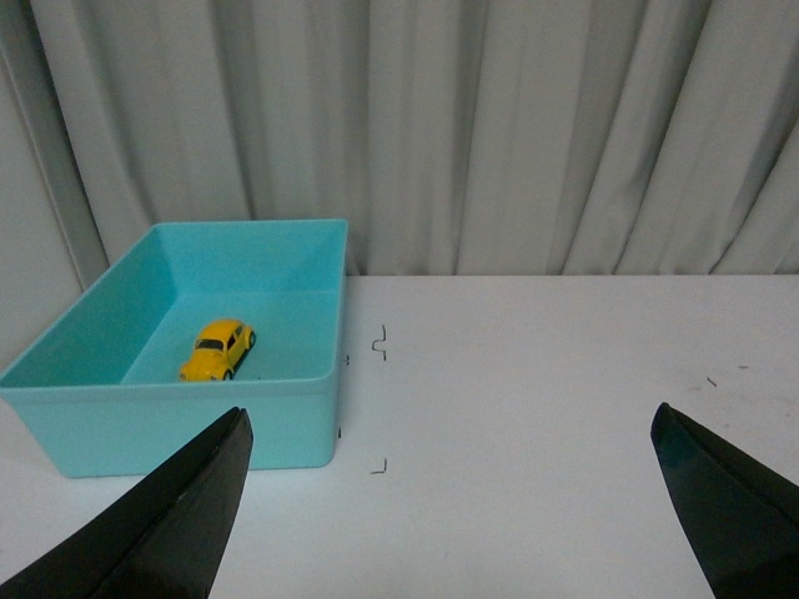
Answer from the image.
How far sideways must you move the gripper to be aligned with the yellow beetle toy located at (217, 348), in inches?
7.0 inches to the left, roughly.
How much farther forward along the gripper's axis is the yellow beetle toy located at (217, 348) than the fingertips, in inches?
Around 12.2 inches to go.
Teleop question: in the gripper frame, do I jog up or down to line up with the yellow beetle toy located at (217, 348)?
It's down.
